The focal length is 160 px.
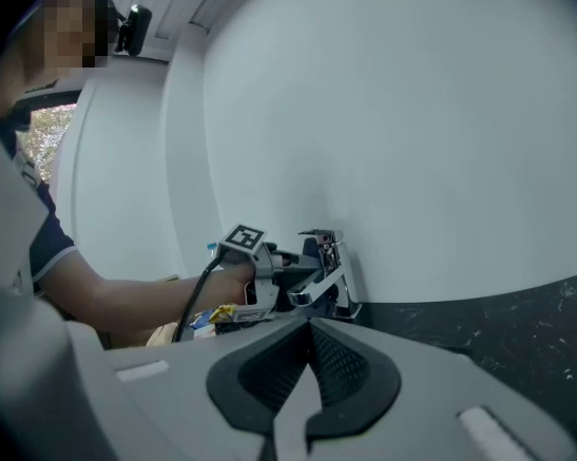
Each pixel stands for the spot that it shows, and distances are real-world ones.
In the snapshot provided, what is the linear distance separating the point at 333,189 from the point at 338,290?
215 millimetres

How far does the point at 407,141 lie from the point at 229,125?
630 millimetres

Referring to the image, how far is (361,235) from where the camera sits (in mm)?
309

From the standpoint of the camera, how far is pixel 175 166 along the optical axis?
608 mm

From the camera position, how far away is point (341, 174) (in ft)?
1.06

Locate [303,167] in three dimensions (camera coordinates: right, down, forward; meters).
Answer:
(0.034, -0.158, 0.384)

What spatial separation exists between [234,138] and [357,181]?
19.52 inches

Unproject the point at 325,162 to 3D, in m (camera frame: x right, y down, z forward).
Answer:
(0.081, -0.155, 0.344)

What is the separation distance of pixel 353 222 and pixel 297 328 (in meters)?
0.28

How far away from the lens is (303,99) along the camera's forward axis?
0.36m

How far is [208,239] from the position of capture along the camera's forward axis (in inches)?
25.15

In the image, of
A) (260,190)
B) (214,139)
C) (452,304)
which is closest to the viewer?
(452,304)

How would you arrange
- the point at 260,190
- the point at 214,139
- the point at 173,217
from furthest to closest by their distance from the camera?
the point at 214,139 > the point at 173,217 > the point at 260,190

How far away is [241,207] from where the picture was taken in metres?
0.57

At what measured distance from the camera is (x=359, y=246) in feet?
1.03

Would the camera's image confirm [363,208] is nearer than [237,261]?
No

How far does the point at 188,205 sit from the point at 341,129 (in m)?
0.62

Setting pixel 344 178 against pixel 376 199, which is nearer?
pixel 376 199

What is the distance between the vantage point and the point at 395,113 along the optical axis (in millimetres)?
228

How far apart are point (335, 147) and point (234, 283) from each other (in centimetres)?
33.4

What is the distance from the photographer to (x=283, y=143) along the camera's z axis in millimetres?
416

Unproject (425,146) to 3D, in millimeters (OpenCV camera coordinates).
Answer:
(233, -155, 204)
